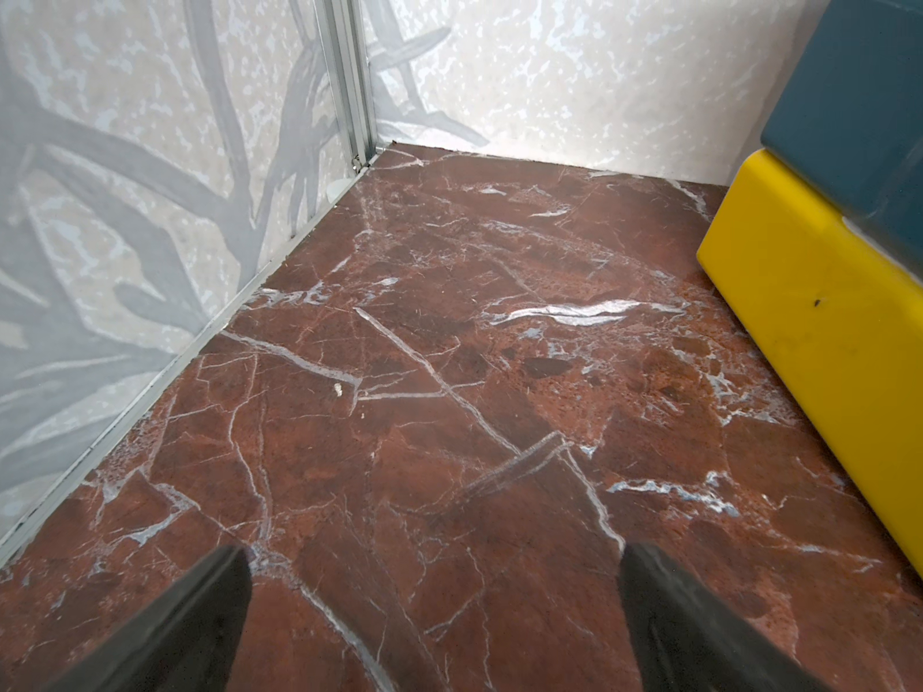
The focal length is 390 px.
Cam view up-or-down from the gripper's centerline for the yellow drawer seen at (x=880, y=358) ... Up
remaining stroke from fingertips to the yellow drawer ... 7.6 centimeters
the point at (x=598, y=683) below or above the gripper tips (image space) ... Below
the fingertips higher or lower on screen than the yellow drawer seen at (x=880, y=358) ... Lower
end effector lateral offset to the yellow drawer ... Right: 18.2 centimeters
